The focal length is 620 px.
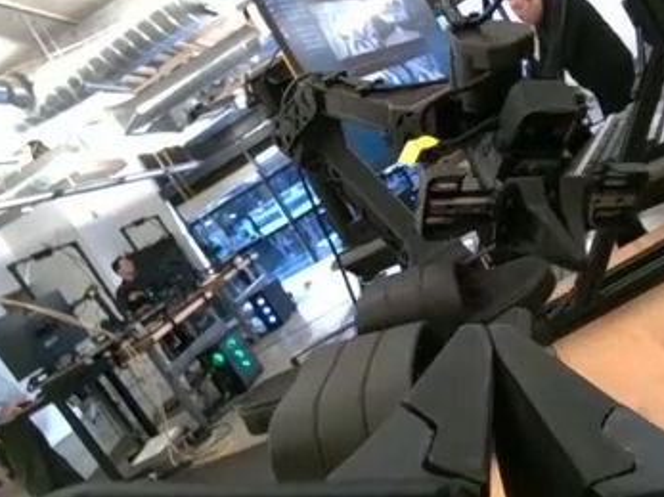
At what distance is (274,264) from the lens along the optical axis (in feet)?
17.37

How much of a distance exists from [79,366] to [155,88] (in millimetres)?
2183

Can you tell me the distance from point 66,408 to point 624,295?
415.3cm

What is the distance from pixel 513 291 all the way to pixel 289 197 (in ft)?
16.10

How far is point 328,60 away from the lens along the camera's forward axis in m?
1.17

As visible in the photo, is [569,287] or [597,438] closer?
[597,438]

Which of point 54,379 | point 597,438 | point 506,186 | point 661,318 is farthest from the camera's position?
point 54,379

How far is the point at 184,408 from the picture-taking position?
4381mm

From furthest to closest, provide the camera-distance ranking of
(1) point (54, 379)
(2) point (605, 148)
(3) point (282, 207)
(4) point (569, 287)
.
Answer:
(3) point (282, 207) → (1) point (54, 379) → (2) point (605, 148) → (4) point (569, 287)

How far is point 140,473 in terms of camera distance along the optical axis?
4.14 m

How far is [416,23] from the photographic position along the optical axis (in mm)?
1499

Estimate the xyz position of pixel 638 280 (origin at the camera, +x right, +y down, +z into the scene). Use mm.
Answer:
(354, 37, 675)

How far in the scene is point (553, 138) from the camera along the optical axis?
0.44 metres

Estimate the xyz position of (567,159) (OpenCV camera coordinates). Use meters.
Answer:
(0.182, -0.069, 0.457)

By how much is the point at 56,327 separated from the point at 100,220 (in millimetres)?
1364

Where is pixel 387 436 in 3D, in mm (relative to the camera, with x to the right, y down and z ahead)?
(6, 20, 66)

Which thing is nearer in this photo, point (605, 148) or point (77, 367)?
point (605, 148)

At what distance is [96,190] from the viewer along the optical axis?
534.7 cm

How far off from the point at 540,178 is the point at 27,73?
4568mm

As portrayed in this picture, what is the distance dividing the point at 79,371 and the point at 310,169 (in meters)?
3.69

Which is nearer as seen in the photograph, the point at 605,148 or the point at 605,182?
the point at 605,182

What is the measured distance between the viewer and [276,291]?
521.6 cm

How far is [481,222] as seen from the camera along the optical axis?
447mm
